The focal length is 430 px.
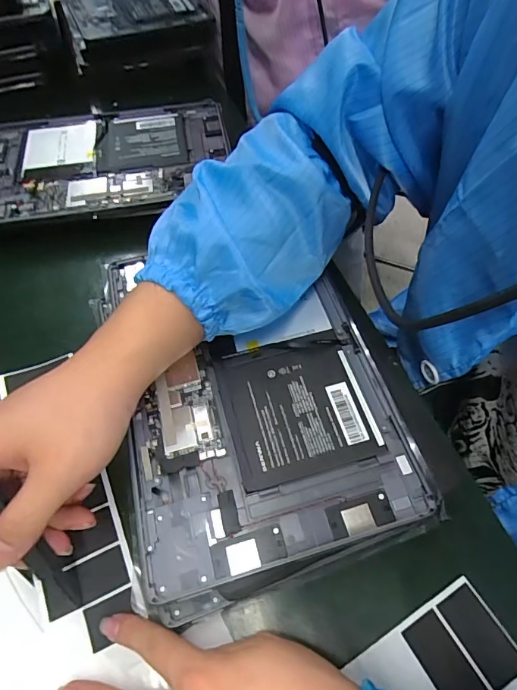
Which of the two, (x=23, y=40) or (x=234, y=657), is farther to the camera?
(x=23, y=40)

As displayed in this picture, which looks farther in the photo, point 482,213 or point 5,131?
point 5,131

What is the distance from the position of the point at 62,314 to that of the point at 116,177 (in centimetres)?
16.0

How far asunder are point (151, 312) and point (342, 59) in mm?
190

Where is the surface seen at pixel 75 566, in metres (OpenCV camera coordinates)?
(-0.116, 0.142, 0.277)

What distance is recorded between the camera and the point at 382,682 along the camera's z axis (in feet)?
0.768

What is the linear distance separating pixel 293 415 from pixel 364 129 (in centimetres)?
18.8

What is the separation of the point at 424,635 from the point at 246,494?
5.25 inches

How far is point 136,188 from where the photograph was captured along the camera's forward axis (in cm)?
44.5

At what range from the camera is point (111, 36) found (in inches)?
22.50

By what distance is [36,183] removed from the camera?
1.488 ft

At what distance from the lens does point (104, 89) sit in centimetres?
61.5

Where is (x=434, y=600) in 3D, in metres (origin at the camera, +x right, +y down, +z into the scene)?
(0.108, 0.156, 0.255)

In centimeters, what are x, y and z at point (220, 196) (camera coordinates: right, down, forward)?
(-2.4, -9.5, 28.2)

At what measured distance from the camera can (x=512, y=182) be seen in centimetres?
21.5

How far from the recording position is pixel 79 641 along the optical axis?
0.839 ft

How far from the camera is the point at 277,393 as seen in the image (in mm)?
291

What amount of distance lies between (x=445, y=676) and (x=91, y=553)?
0.738ft

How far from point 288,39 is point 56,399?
0.554 metres

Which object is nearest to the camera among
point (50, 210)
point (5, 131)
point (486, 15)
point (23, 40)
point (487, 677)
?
point (486, 15)

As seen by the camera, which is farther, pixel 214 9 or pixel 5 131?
pixel 214 9

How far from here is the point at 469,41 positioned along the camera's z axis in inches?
8.62

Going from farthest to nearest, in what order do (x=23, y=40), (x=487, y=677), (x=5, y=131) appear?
(x=23, y=40) > (x=5, y=131) > (x=487, y=677)
